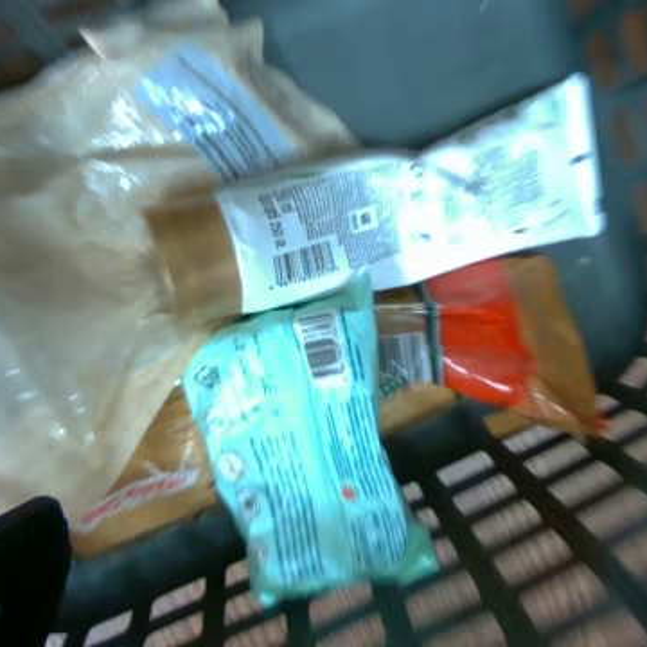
- tool tip to the black barcode seen at (306, 263) along axis (centimeters): 14.4
- the black barcode seen at (306, 263) L-R distance from jaws (centimeters; positive means left): 2.3
